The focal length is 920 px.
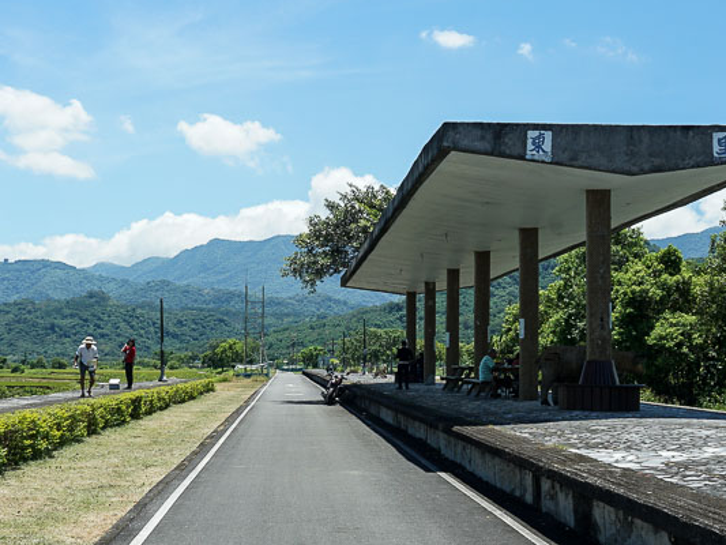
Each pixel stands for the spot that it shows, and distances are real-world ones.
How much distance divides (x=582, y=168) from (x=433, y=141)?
9.10 feet

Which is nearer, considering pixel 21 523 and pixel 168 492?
pixel 21 523

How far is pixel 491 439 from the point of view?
1275 centimetres

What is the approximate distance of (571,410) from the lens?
19.2 meters

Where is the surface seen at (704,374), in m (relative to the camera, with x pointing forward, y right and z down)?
(26.59, 9.88, 2.97)

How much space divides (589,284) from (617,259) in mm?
43716

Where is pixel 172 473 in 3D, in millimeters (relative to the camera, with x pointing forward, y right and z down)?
(13067, -2755, 2912)

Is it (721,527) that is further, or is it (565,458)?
(565,458)

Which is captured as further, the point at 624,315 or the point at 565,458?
the point at 624,315

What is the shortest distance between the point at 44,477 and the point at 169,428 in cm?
947

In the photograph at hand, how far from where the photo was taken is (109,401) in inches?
863

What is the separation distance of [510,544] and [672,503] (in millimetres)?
1639

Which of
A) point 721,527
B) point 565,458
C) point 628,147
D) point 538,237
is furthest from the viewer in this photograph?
point 538,237

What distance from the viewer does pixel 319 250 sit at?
47.7 m

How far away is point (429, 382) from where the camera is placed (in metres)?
40.8

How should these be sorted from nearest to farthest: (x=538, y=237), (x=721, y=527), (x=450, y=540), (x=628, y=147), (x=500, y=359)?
1. (x=721, y=527)
2. (x=450, y=540)
3. (x=628, y=147)
4. (x=538, y=237)
5. (x=500, y=359)

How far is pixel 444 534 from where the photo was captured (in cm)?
844

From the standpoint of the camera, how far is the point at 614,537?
778 centimetres

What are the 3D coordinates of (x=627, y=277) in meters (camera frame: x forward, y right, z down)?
(33.35, 9.54, 0.22)

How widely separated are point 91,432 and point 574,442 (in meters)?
10.9

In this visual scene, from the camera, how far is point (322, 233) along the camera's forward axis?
154 feet

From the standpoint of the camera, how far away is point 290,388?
5828cm

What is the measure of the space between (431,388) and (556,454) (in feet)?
81.5
